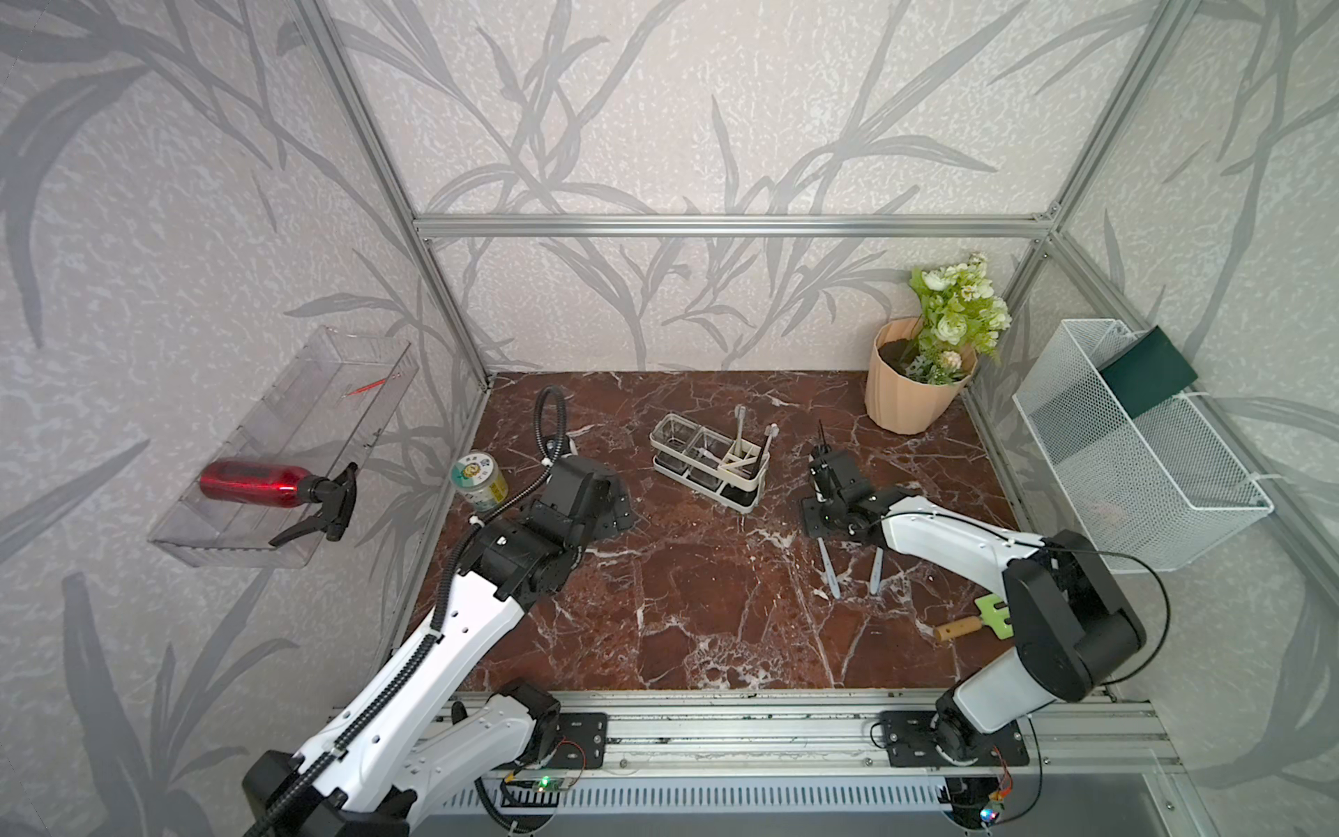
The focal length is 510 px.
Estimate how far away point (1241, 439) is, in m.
0.637
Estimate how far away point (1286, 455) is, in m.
0.603
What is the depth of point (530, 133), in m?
0.857
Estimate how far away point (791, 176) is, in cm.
91.9
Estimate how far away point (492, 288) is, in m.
1.086
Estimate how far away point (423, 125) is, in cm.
83.9
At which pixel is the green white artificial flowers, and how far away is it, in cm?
(964, 321), 93.4 cm
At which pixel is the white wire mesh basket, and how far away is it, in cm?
(1154, 496), 62.8 cm
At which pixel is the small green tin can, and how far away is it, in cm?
(477, 478), 95.1 cm
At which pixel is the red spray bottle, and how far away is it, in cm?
(257, 484), 55.4 cm
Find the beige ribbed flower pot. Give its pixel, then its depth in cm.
(897, 401), 102.5 cm
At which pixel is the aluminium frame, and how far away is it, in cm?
(1064, 259), 94.8 cm
